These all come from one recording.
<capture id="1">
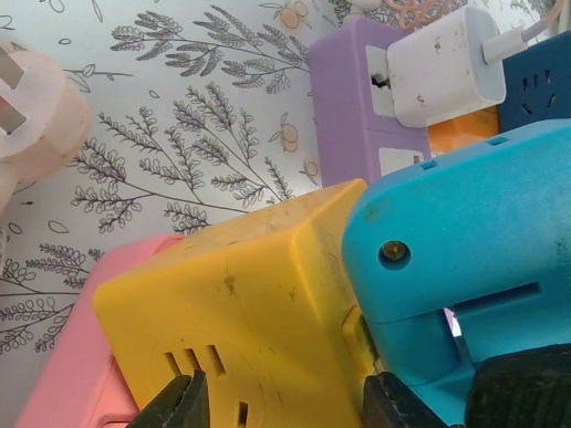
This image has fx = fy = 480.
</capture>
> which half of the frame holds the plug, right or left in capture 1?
left
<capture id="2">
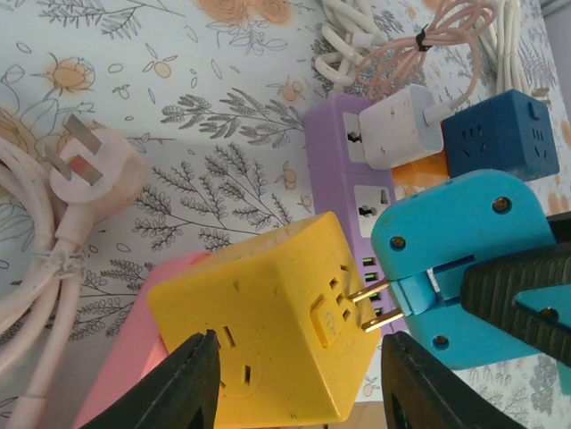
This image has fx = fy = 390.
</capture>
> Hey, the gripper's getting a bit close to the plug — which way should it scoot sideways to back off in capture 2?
left
